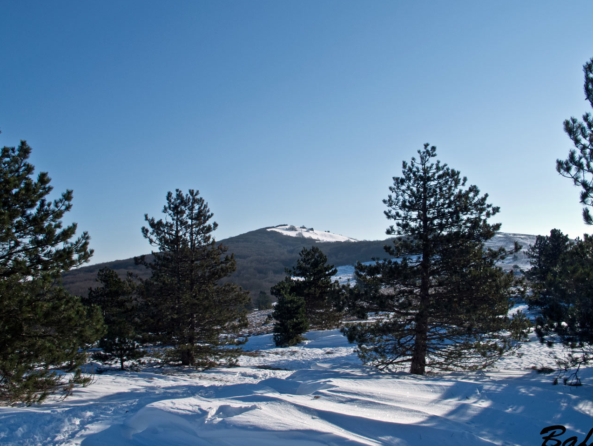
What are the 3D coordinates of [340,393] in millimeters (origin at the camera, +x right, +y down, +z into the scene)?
(941, 3608, 7604)

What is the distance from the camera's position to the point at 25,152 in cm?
886

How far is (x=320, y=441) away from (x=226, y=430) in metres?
1.43

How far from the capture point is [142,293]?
16.1 m

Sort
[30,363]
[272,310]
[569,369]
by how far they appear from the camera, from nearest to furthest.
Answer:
[30,363] < [569,369] < [272,310]

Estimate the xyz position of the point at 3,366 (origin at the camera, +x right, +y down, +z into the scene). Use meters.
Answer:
(-5.76, 2.82, 7.18)

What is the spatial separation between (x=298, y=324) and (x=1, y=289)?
2107cm

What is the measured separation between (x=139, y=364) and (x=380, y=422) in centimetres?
1476

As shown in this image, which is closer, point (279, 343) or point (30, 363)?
point (30, 363)

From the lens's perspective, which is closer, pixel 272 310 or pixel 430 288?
pixel 430 288

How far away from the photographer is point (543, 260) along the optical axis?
29438 mm

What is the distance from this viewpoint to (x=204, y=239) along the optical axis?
17.4 metres

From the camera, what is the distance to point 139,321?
54.5 ft

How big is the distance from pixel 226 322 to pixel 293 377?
6.01m

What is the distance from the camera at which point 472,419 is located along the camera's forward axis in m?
6.37

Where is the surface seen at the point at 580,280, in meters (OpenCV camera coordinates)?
(7.05, 1.44, 8.83)

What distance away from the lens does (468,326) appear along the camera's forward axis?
39.2 ft

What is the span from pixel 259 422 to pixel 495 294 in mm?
9327

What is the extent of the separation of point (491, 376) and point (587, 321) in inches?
193

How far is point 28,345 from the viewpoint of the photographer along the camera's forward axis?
306 inches

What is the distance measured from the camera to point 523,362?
1542 cm

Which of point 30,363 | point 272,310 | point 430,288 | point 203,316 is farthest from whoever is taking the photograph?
point 272,310

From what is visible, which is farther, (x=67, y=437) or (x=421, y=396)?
(x=421, y=396)
